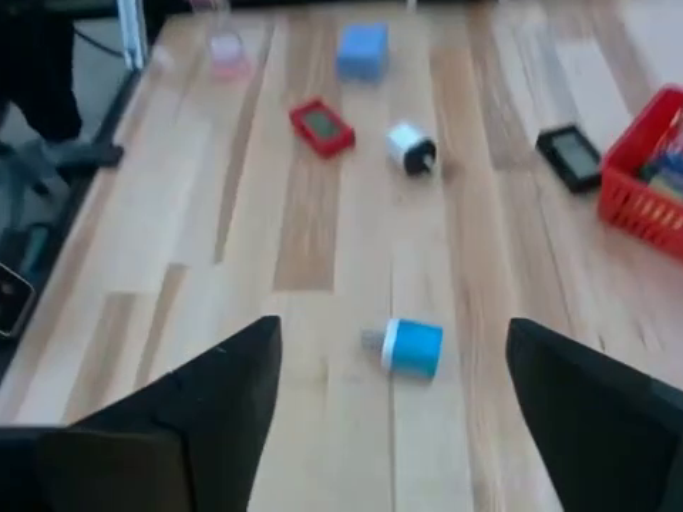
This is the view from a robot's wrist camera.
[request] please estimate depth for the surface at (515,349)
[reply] 10.1 centimetres.
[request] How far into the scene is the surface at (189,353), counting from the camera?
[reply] 32.6 centimetres.
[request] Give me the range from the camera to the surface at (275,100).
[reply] 47.4 centimetres.
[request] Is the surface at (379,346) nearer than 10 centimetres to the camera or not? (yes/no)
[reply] No.
